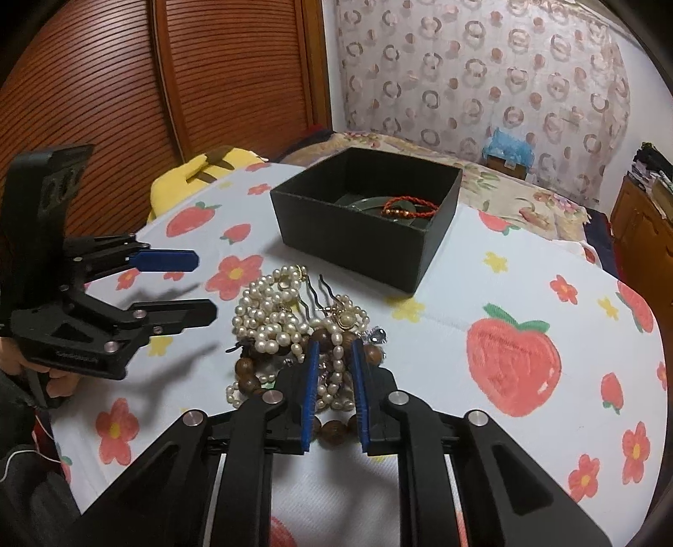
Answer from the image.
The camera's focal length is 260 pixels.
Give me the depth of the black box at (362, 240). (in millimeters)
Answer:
In camera coordinates, the black box at (362, 240) has a depth of 175 millimeters.
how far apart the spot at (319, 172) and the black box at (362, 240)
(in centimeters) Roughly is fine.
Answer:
The 3D distance between the spot at (319, 172) and the black box at (362, 240) comes to 11 centimeters.
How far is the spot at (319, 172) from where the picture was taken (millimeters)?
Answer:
The distance between the lens and the spot at (319, 172) is 237 millimeters.
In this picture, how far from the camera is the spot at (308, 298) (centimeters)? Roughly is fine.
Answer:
Looking through the camera, the spot at (308, 298) is about 19 centimeters away.
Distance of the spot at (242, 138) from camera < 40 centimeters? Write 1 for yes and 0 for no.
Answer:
0
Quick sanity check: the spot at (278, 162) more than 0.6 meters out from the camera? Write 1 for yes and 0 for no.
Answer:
1
